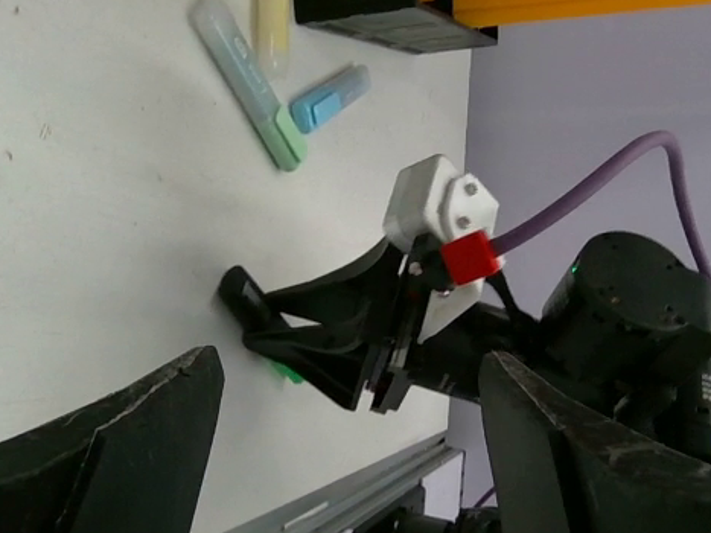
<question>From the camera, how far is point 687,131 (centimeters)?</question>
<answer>Looks like 79.8 cm.</answer>
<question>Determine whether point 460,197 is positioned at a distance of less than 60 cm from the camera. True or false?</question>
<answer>true</answer>
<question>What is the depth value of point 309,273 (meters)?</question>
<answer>About 0.451 m.</answer>
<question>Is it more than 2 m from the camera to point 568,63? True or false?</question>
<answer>false</answer>
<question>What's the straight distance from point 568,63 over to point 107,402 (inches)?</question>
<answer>Around 35.5 in, point to point.</answer>
